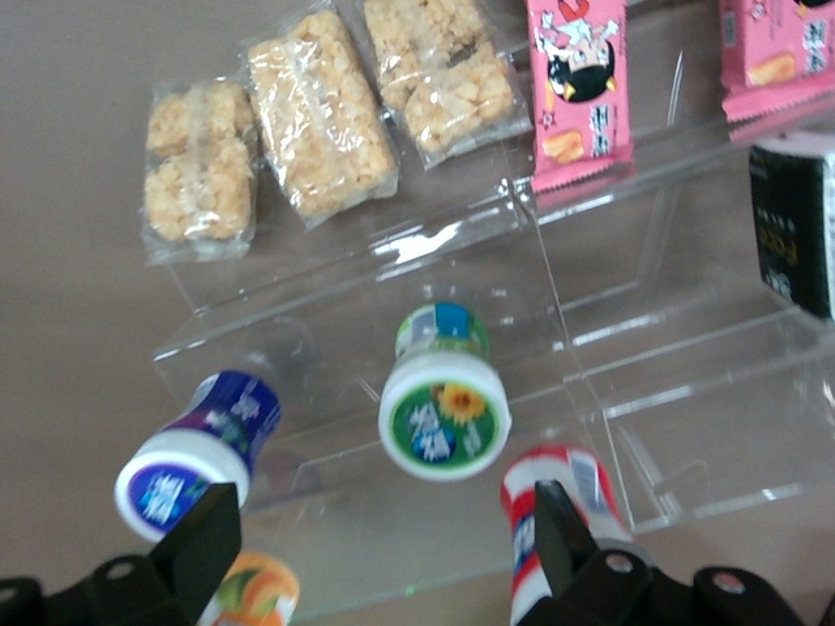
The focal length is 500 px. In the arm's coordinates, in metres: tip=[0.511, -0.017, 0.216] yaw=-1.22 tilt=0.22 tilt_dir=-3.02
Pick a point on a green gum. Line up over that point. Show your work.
Green gum: pixel (444, 415)
Going straight down, the gripper lands at: (406, 400)
Offset right in the picture ≈ 0.016 m
Offset up in the picture ≈ -0.007 m
Picture right, in the arm's axes = (cos(yaw), sin(yaw)) = (cos(-1.22), sin(-1.22)) = (0.344, -0.939)
Picture up, in the arm's axes = (-sin(yaw), cos(yaw)) = (0.939, 0.344)
Move = offset right · picture right + offset up · picture up = 0.016 · (0.344, -0.939) + (-0.007) · (0.939, 0.344) = (-0.001, -0.017) m
Target = tip + move = (0.511, -0.017) + (-0.001, -0.017) = (0.510, -0.034) m
Length of the move = √((-0.001)² + (-0.017)²) = 0.017 m
Already lined up (within 0.02 m)? 0.017 < 0.02, so yes
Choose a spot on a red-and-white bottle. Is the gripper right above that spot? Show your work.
Red-and-white bottle: pixel (523, 507)
Going straight down, the gripper lands at: (406, 400)
Offset right in the picture ≈ 0.049 m
Offset up in the picture ≈ -0.046 m
Picture right, in the arm's axes = (cos(yaw), sin(yaw)) = (cos(-1.22), sin(-1.22)) = (0.344, -0.939)
Picture up, in the arm's axes = (-sin(yaw), cos(yaw)) = (0.939, 0.344)
Move = offset right · picture right + offset up · picture up = 0.049 · (0.344, -0.939) + (-0.046) · (0.939, 0.344) = (-0.026, -0.062) m
Target = tip + move = (0.511, -0.017) + (-0.026, -0.062) = (0.485, -0.079) m
Length of the move = √((-0.026)² + (-0.062)²) = 0.067 m
Lined up (within 0.02 m)? 0.067 ≥ 0.02, so no
